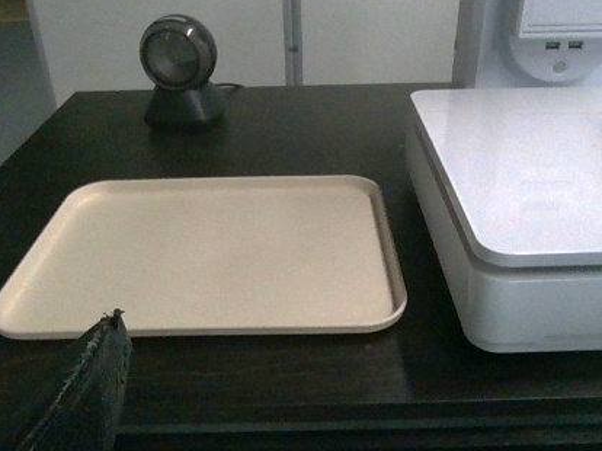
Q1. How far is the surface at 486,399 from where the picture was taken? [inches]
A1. 14.1

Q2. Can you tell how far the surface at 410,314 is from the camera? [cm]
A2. 42.1

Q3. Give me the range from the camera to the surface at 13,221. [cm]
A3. 55.9

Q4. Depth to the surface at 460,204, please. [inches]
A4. 15.1

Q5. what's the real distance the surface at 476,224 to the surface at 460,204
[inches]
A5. 1.1

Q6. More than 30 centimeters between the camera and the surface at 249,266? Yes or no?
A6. yes

